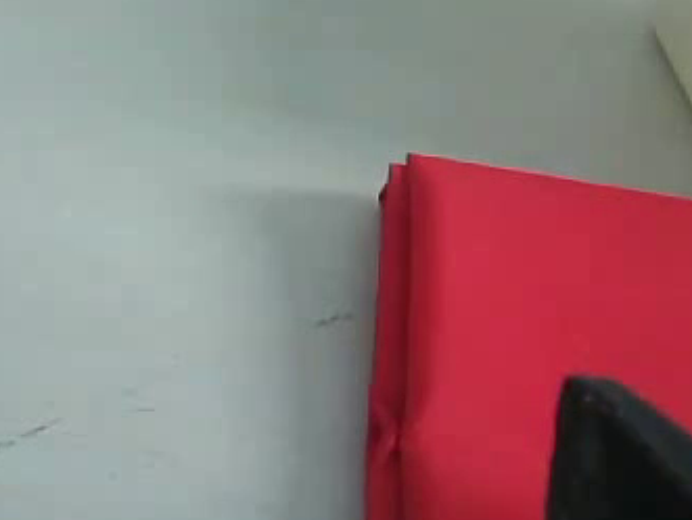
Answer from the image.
estimated depth of the spot at [32, 99] (inches) = 18.7
depth of the spot at [412, 504] (inches) = 11.7
depth at the spot at [406, 241] (inches) = 15.1
the spot at [63, 149] distance to camera (inches) = 17.6
nearer the camera, the spot at [636, 61] or the spot at [410, 454] = spot at [410, 454]
3D distance between the spot at [63, 149] and the spot at [337, 368] (inches) = 6.7
the spot at [337, 368] range from camera (inches) = 14.4
distance from the spot at [406, 241] to the spot at [32, 99] (inches) = 8.1
